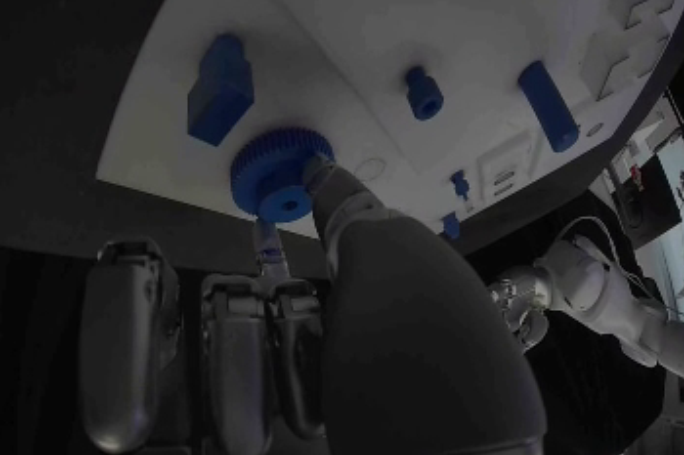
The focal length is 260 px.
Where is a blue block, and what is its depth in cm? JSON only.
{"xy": [223, 92], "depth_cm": 6.8}
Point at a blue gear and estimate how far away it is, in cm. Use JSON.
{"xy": [268, 170], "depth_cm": 12.6}
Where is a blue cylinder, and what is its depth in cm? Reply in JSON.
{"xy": [555, 118], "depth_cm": 9.5}
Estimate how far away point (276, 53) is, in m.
0.089
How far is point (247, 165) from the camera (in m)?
0.121
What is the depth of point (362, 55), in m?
0.087
